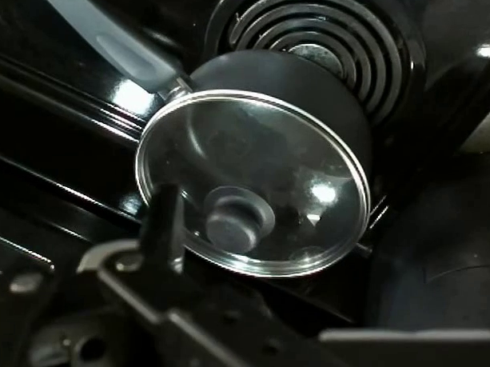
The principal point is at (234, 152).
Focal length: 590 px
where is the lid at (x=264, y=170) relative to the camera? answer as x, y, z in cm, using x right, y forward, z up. [2.5, 47.1, -1.6]
